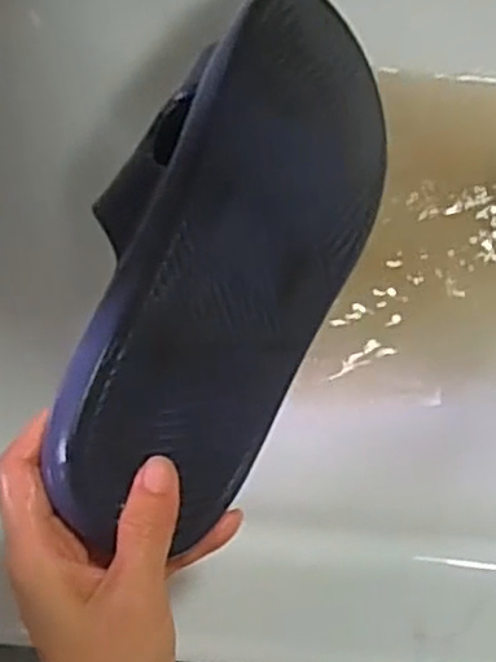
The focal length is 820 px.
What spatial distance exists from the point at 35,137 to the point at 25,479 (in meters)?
0.251

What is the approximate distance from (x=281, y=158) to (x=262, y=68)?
0.133 ft

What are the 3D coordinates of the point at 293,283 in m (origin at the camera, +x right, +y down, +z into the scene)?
(0.020, -0.020, 0.380)

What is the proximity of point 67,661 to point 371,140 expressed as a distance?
0.290 meters

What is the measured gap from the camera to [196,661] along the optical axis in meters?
0.409

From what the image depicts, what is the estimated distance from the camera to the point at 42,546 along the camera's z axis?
0.298 m

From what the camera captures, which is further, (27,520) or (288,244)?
(288,244)

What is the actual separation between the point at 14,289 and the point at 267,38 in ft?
0.618

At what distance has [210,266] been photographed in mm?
349

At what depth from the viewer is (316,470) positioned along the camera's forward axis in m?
0.500

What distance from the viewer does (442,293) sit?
20.66 inches

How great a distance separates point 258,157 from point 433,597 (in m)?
0.240

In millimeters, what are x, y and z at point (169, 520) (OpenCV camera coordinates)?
(-31, 73, 307)

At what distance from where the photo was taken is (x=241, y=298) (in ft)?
1.165

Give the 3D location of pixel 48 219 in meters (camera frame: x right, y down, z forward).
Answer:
(-0.114, -0.061, 0.481)

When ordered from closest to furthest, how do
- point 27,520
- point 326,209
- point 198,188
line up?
1. point 27,520
2. point 198,188
3. point 326,209

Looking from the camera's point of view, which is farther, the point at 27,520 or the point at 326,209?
the point at 326,209

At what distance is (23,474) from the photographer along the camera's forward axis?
310 millimetres

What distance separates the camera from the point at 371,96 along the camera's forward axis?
17.26 inches

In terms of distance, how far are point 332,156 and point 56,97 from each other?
182 mm

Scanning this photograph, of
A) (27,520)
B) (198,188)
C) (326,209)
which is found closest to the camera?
(27,520)

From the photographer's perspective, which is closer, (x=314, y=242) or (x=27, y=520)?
(x=27, y=520)

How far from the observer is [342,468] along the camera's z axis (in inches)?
19.78
